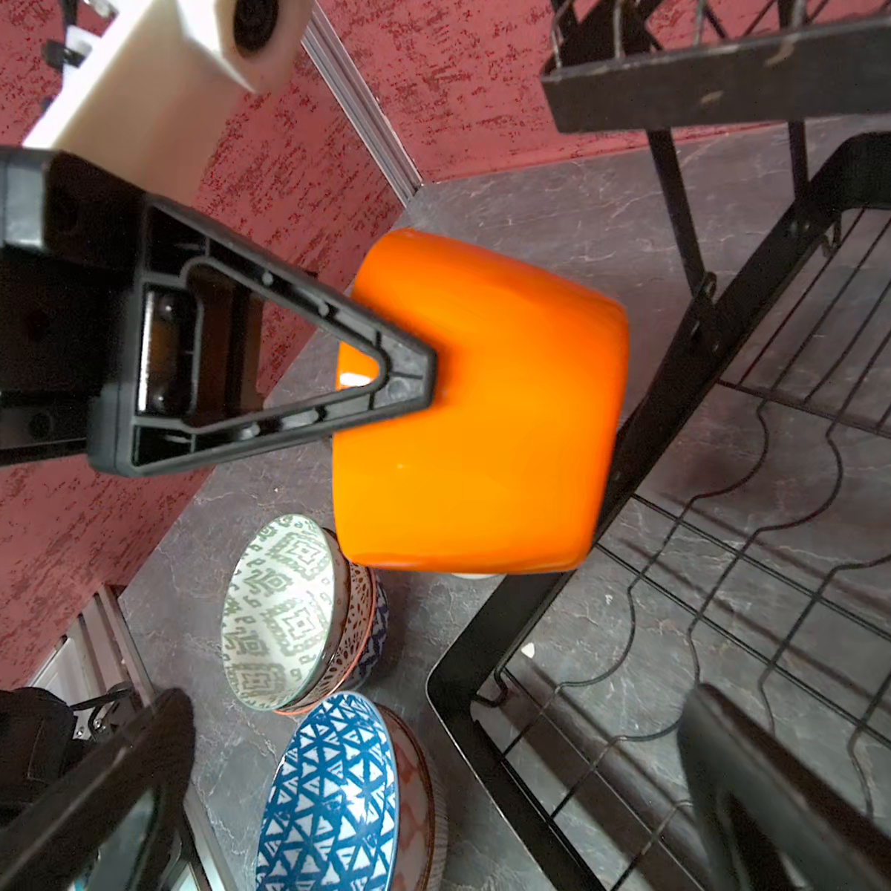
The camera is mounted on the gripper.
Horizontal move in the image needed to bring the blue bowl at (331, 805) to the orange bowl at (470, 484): right.
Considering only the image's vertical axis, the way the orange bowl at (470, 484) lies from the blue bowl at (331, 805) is up.
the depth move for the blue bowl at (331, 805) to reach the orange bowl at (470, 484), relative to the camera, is closer
